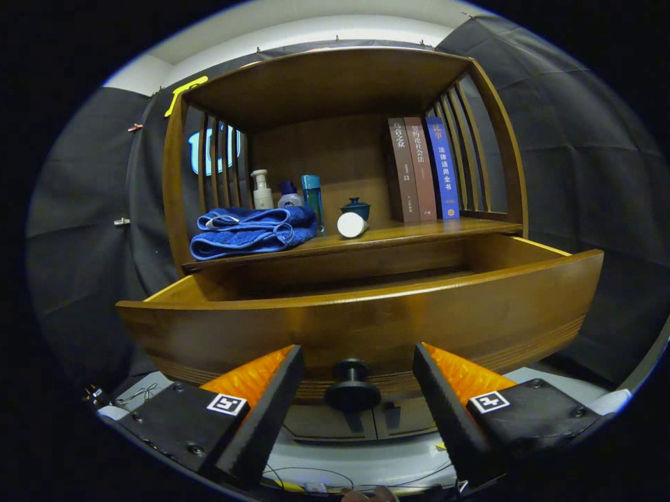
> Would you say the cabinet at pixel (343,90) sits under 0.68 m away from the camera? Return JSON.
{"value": true}
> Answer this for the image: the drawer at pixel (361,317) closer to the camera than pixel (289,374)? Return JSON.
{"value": false}
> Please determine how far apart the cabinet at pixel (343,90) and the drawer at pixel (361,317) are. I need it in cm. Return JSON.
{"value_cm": 52.9}
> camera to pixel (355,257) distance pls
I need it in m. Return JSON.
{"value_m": 0.412}
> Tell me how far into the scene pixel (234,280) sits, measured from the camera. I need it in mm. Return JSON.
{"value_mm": 405}
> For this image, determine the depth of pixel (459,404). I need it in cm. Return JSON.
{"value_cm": 6.0}
